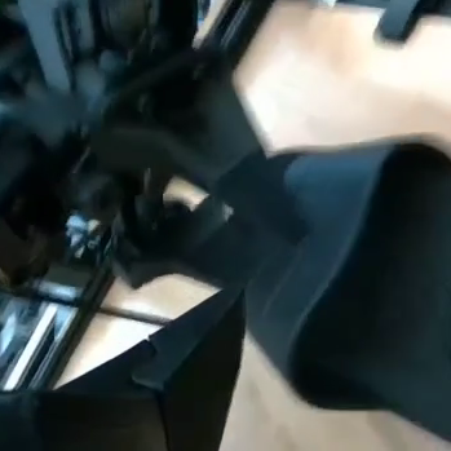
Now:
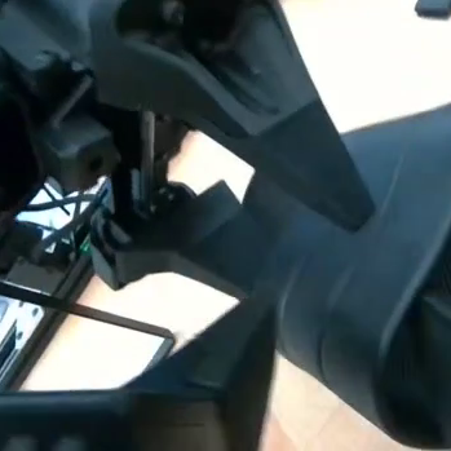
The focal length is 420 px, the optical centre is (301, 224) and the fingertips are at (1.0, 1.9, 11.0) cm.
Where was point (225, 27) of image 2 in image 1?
[190, 98]
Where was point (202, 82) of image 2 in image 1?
[172, 148]
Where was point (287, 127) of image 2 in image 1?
[234, 175]
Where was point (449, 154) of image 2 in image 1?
[353, 190]
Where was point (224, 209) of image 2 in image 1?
[211, 222]
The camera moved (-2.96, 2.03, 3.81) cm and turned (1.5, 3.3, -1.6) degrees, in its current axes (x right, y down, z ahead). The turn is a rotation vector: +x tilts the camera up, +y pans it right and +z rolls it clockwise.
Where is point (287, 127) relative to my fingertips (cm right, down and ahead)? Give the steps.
Match in image 1: (234, 175)
Lens distortion: small
Corrected for the turn = (234, 175) rotated by (-1.5, -3.3, 1.6) degrees = (210, 183)
Shift in x = 210 - 287 = -77 px
Pixels from centre = 210 - 301 = -91 px
Depth = (focal length * move right - pixels from centre * move ahead) / shift = (420 * (-2.96) - (-91) * 3.81) / (-77) = (-1243.2 - (-346.71)) / (-77) = -896.49 / (-77) = 11.6 cm
Right of the camera = (x - centre x) * depth / focal length = (287 - 301) * 11.6 / 420 = -0.4 cm
Down from the camera = (y - centre y) * depth / focal length = (127 - 224) * 11.6 / 420 = -2.7 cm
From the fingertips = (right, down, depth) - fingertips = (-0.4, -2.7, 11.6) - (1.0, 1.9, 11.0) = (-1.4, -4.6, 0.6) cm
Would the fingertips close on that exact spot? no
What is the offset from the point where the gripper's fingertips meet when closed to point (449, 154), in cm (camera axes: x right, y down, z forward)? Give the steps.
Match in image 1: (353, 190)
Lens distortion: small
Corrected for the turn = (353, 190) rotated by (-1.5, -3.3, 1.6) degrees = (329, 202)
Shift in x = 329 - 449 = -120 px
Pixels from centre = 329 - 301 = 28 px
Depth = (focal length * move right - pixels from centre * move ahead) / shift = (420 * (-2.96) - 28 * 3.81) / (-120) = (-1243.2 - 106.68) / (-120) = -1349.88 / (-120) = 11.2 cm
Right of the camera = (x - centre x) * depth / focal length = (449 - 301) * 11.2 / 420 = 3.9 cm
Down from the camera = (y - centre y) * depth / focal length = (154 - 224) * 11.2 / 420 = -1.9 cm
From the fingertips = (right, down, depth) - fingertips = (3.9, -1.9, 11.2) - (1.0, 1.9, 11.0) = (2.9, -3.8, 0.2) cm
Would the fingertips close on that exact spot? no
